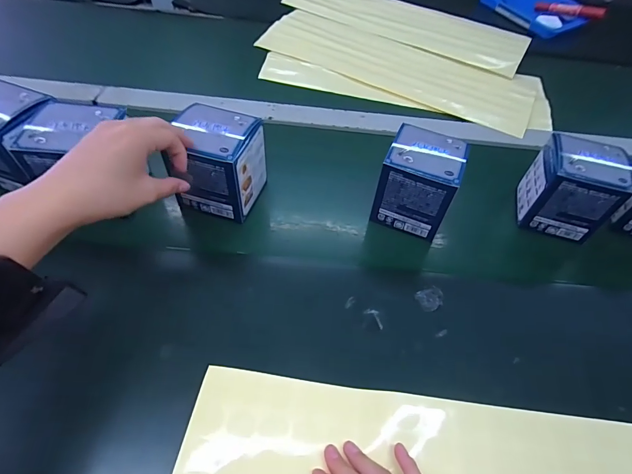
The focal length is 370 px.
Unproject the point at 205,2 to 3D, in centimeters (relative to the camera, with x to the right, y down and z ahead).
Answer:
(-22.2, -47.4, 76.8)

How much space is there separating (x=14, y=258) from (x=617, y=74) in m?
0.948

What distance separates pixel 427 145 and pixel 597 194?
194mm

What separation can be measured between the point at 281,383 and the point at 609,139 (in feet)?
2.188

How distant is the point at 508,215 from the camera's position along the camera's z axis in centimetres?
49.5

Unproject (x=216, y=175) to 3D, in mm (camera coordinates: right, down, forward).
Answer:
(-101, -63, 384)

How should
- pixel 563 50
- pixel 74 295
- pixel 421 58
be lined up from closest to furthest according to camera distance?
1. pixel 74 295
2. pixel 421 58
3. pixel 563 50

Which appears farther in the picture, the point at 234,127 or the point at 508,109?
the point at 508,109

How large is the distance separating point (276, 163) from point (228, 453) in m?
0.404

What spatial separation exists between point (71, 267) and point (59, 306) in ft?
0.545

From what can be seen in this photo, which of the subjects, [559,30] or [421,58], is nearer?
[421,58]

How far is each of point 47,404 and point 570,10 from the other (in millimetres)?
1126

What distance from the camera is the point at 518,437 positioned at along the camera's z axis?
0.975 ft

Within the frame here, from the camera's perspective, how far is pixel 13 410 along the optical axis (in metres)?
0.363

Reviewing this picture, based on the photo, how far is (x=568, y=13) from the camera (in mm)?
788

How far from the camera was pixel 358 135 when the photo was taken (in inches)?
21.71

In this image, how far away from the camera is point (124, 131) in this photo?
284mm

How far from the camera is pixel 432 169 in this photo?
37.7 centimetres

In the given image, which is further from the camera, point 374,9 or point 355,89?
point 374,9

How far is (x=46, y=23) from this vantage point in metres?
0.846

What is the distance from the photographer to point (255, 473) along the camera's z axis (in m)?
0.284

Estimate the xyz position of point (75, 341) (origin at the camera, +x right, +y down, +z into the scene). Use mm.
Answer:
(-270, 118, 426)

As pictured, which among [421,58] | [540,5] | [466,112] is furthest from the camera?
[540,5]
